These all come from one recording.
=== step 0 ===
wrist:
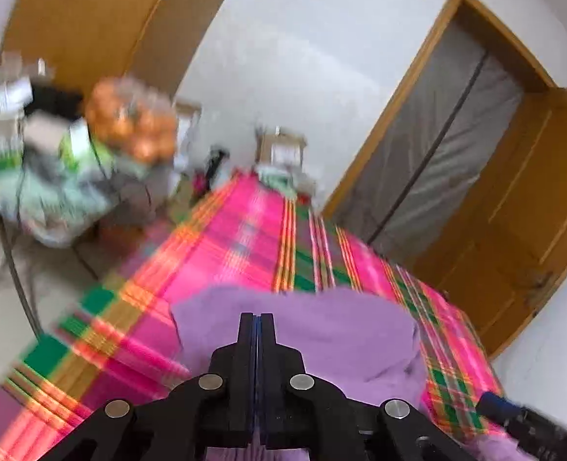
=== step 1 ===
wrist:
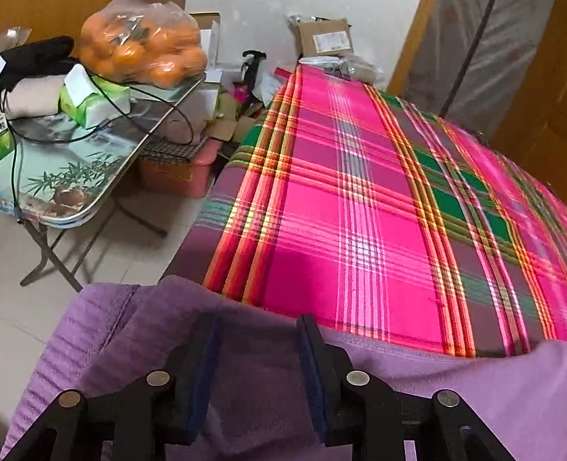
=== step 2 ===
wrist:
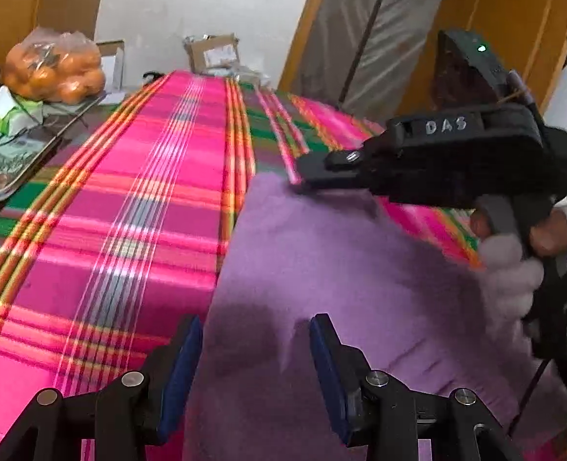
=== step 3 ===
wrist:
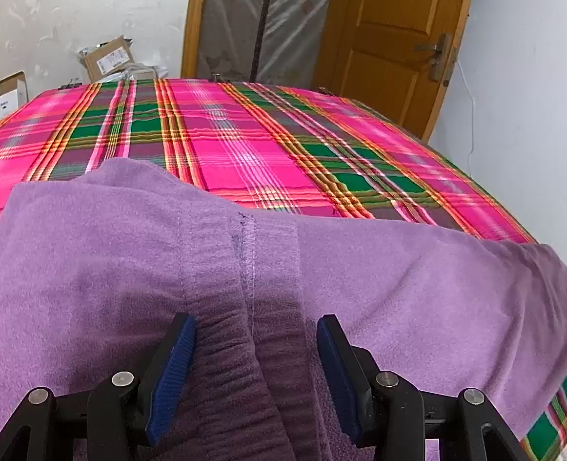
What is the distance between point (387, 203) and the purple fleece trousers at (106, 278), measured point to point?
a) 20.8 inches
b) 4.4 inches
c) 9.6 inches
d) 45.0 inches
c
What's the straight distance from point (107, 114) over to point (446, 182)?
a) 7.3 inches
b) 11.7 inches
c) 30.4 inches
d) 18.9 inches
d
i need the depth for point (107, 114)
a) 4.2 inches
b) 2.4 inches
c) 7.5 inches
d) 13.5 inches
d
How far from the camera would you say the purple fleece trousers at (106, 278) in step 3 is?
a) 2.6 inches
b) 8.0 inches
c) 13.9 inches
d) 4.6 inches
d
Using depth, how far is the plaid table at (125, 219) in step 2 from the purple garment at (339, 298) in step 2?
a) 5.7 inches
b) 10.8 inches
a
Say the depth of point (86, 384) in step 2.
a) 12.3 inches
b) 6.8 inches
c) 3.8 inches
c
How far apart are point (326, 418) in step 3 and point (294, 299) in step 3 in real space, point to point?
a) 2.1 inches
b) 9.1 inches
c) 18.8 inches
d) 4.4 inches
a
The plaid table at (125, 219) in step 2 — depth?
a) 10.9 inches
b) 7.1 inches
b
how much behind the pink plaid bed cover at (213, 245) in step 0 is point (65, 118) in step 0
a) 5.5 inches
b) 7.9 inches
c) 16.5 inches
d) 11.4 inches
b
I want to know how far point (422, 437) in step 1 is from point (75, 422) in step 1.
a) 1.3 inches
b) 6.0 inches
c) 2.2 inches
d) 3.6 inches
d
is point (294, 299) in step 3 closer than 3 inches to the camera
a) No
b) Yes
a
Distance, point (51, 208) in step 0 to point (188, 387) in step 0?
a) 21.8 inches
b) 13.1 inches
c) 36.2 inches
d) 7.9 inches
a
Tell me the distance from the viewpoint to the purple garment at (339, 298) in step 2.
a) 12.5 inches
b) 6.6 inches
b
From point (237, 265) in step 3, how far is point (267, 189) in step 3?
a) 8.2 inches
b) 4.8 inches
b
